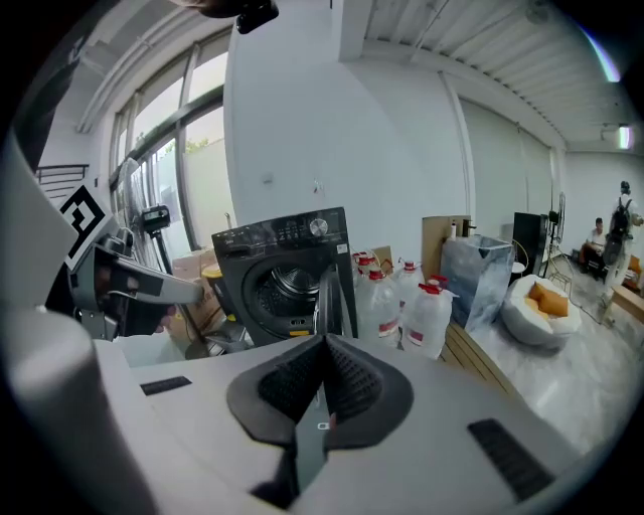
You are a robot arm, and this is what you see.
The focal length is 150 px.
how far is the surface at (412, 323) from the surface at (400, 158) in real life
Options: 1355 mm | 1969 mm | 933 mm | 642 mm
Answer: 1355 mm
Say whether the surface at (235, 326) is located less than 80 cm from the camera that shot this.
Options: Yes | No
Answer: No
